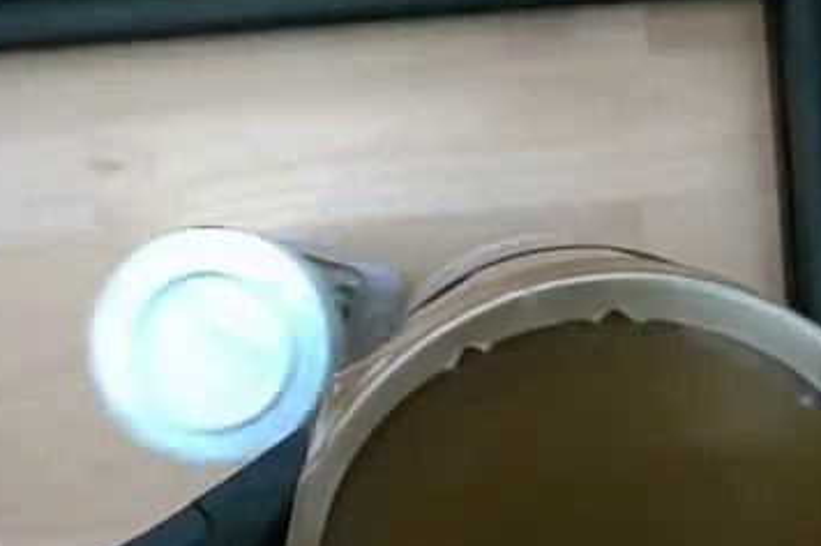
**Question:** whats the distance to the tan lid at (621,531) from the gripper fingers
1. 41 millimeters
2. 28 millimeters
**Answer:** 1.

